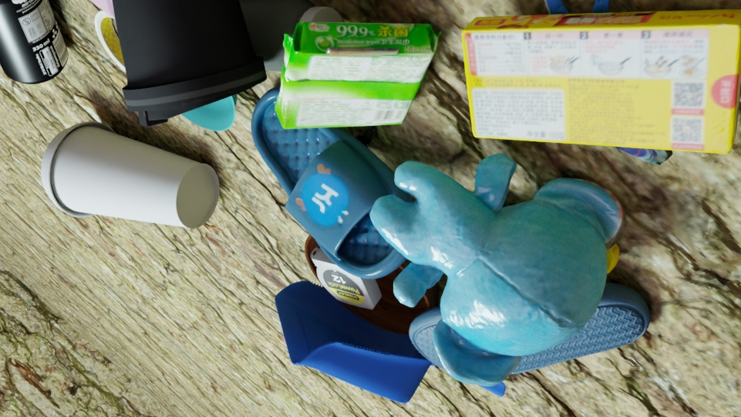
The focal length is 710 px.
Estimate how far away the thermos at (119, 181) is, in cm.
92.0
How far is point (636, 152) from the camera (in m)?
0.454
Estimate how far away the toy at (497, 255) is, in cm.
54.6
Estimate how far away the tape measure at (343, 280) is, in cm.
68.6
